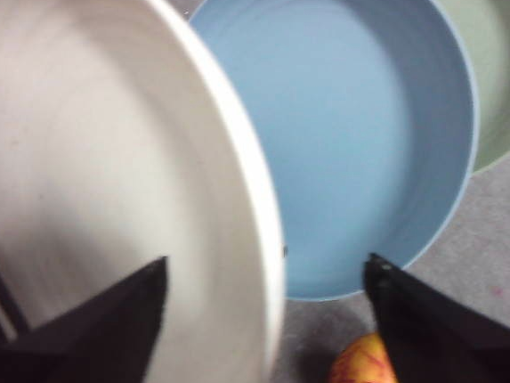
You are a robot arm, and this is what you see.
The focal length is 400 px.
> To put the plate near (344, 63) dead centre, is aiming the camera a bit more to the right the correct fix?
yes
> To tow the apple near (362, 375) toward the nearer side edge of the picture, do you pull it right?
yes
